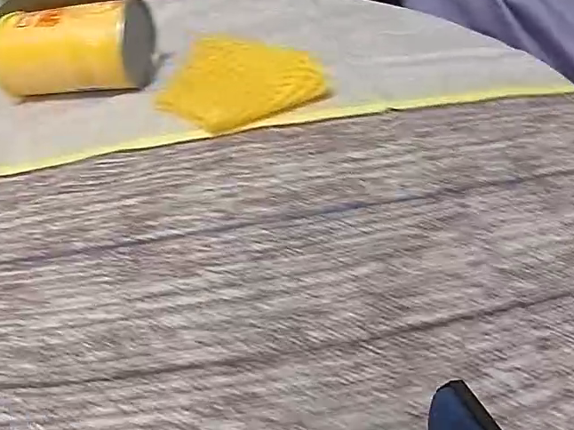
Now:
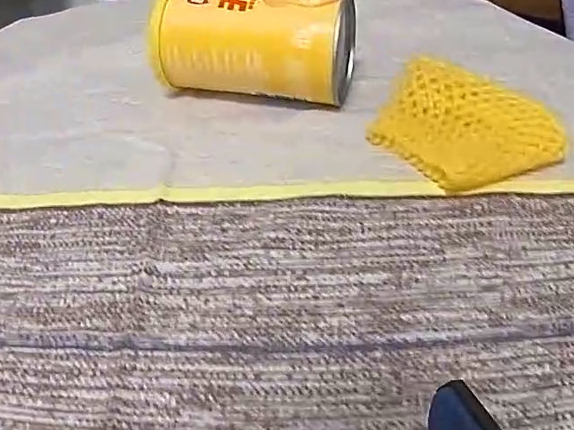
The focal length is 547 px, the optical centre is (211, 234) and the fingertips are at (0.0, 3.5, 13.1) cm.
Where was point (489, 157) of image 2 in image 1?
[249, 102]
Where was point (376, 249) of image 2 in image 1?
[139, 182]
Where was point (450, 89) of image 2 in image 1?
[224, 56]
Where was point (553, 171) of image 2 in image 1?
[316, 105]
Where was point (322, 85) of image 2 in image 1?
[117, 73]
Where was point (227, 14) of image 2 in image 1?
[42, 31]
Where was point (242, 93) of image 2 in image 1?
[67, 92]
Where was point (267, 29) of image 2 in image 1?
[70, 37]
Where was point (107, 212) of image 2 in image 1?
out of view
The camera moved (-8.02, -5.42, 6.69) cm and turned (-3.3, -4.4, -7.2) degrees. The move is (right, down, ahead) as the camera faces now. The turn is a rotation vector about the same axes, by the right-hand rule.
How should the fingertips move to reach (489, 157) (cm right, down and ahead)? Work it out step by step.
Match in image 1: (249, 102)
Lens distortion: too large to triangulate
Depth by eye ≈ 24.6 cm
Right of the camera ≈ 13.9 cm
Down from the camera ≈ -3.9 cm
Offset = (right, down, depth) − fingertips = (13.9, -3.9, 24.6) − (0.0, 3.5, 13.1) = (13.9, -7.4, 11.5) cm
Between the fingers? no
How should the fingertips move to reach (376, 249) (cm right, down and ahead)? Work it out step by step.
Match in image 1: (139, 182)
Lens distortion: small
Corrected for the turn = (139, 182) rotated by (3.3, 4.4, 7.2) degrees = (190, 145)
Shift in x = 190 − 376 = -186 px
Pixels from centre = 190 − 211 = -21 px
Depth = (focal length × move right − pixels from centre × move ahead) ÷ shift = (547 × (-8.02) − (-21) × 6.69) ÷ (-186) = (-4386.94 − (-140.49)) ÷ (-186) = -4246.45 ÷ (-186) = 22.8 cm
Right of the camera ≈ 7.1 cm
Down from the camera ≈ 0.6 cm
Offset = (right, down, depth) − fingertips = (7.1, 0.6, 22.8) − (0.0, 3.5, 13.1) = (7.1, -2.9, 9.7) cm
Between the fingers? no
